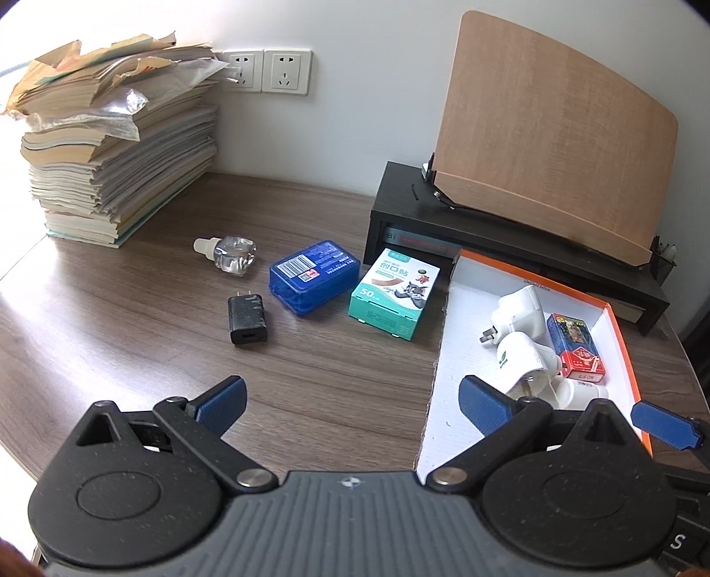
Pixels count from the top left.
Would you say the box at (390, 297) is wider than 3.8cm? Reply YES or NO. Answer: YES
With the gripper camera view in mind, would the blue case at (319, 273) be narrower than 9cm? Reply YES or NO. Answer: YES
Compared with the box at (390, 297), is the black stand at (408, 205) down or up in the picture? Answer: up
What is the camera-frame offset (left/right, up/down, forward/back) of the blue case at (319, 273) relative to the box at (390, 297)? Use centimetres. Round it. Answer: 7 to the left, 2 up, 1 forward
